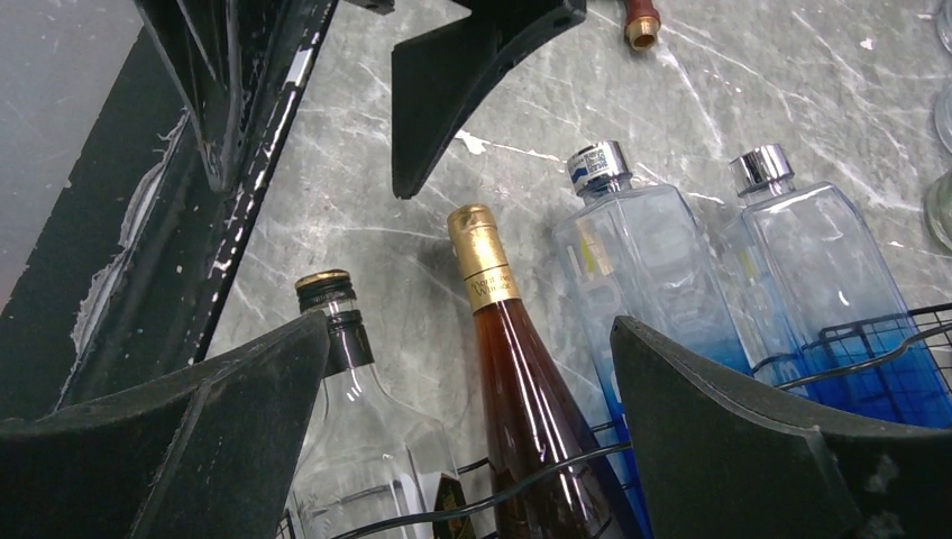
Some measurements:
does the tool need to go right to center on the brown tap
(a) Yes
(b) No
a
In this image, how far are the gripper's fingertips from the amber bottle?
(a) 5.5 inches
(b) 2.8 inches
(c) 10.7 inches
a
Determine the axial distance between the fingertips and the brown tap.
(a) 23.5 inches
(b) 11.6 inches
b
